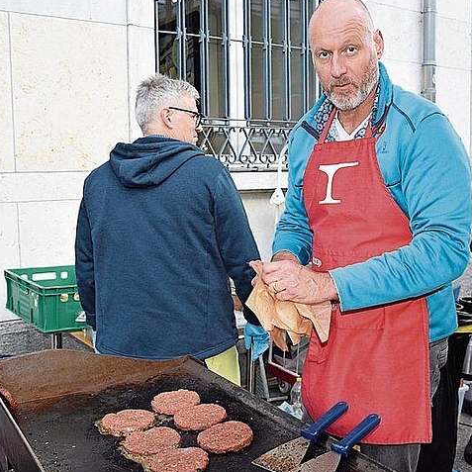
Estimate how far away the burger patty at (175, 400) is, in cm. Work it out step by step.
Opposite edges: (151, 407), (200, 398)
Actual size ≈ 17.5 cm
Size in the image = √((200 − 151)² + (407 − 398)²) = 50 px
Focal length ≈ 630 px
Depth = focal length × actual size / size in the image = 630 × 17.5 / 50 = 220.5 cm
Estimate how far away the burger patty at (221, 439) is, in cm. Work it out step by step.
Opposite edges: (199, 446), (252, 430)
Actual size ≈ 17.6 cm
Size in the image = √((252 − 199)² + (446 − 430)²) = 55 px
Depth = focal length × actual size / size in the image = 630 × 17.6 / 55 = 201.6 cm
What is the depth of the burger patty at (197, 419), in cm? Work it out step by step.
Opposite edges: (175, 425), (225, 409)
Actual size ≈ 17.5 cm
Size in the image = √((225 − 175)² + (425 − 409)²) = 52 px
Depth = focal length × actual size / size in the image = 630 × 17.5 / 52 = 212.0 cm
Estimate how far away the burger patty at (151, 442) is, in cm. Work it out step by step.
Opposite edges: (123, 453), (177, 431)
Actual size ≈ 18.4 cm
Size in the image = √((177 − 123)² + (453 − 431)²) = 58 px
Depth = focal length × actual size / size in the image = 630 × 18.4 / 58 = 199.9 cm
